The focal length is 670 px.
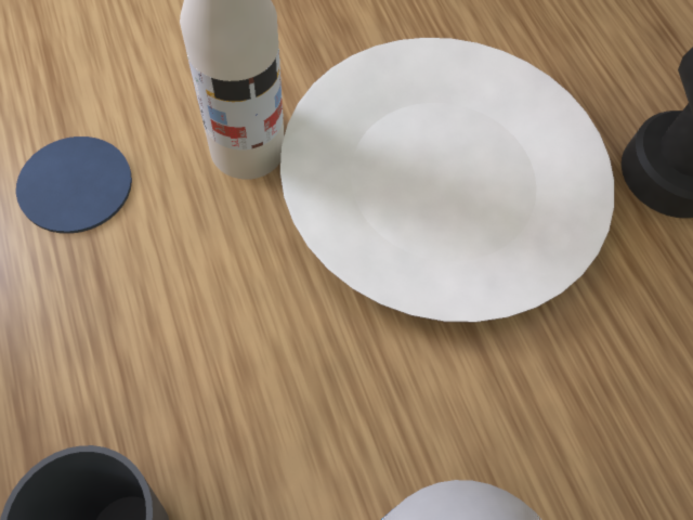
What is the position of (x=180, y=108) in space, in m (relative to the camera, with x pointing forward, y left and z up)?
(0.552, 0.138, 0.125)

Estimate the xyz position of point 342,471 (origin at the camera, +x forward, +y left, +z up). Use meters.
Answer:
(0.433, 0.002, -0.138)

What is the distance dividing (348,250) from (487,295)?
0.105 m

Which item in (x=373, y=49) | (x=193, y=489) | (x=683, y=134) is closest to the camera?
(x=193, y=489)

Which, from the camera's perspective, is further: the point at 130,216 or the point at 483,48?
the point at 483,48

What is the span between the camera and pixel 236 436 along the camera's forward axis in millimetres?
439

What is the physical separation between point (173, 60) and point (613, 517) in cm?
48.8

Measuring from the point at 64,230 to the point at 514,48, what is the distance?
16.21 inches

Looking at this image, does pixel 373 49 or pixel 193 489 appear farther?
pixel 373 49

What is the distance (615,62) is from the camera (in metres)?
0.597

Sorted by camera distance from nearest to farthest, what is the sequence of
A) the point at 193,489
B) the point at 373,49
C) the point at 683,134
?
the point at 193,489 → the point at 683,134 → the point at 373,49

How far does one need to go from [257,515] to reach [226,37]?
293 mm

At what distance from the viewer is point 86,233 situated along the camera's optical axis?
498 mm

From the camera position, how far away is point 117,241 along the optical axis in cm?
49.6

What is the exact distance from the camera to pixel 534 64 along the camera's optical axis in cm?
59.2

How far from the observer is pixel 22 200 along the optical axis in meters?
0.503

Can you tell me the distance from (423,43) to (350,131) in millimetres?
105

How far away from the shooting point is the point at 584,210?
50.9 centimetres

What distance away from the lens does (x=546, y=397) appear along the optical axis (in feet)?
1.513

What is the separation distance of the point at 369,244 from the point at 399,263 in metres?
0.026

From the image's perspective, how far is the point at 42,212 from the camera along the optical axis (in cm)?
49.9

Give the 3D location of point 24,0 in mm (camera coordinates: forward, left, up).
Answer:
(595, 288, 232)
